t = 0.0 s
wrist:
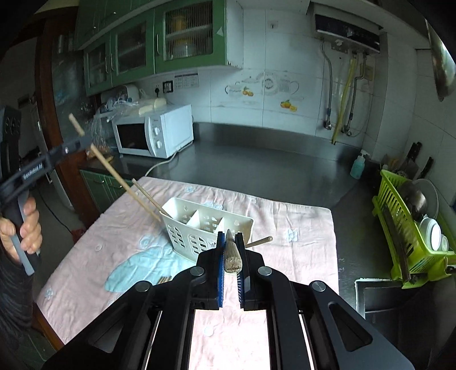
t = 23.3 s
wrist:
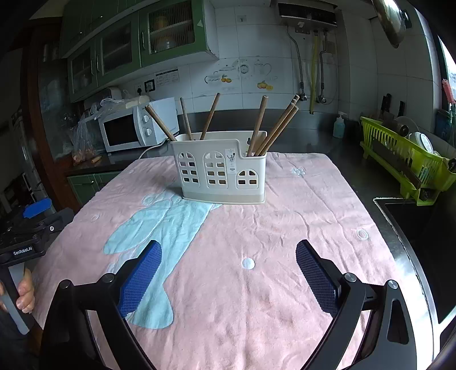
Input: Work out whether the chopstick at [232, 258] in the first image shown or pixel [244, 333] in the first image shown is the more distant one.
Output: Pixel [244, 333] in the first image shown.
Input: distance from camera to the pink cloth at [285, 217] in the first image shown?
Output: 0.540 metres.
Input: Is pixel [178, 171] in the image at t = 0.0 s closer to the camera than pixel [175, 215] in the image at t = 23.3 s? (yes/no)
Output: No.
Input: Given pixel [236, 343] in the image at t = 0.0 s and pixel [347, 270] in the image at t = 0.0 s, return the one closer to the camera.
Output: Pixel [236, 343] in the image at t = 0.0 s.
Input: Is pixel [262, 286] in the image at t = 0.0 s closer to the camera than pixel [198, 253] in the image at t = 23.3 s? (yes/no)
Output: Yes.
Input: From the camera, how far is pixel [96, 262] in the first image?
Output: 0.380 metres.
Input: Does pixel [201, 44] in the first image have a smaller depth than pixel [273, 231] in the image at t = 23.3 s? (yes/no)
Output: No.
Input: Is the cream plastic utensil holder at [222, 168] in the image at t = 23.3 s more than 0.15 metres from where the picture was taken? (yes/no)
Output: Yes.
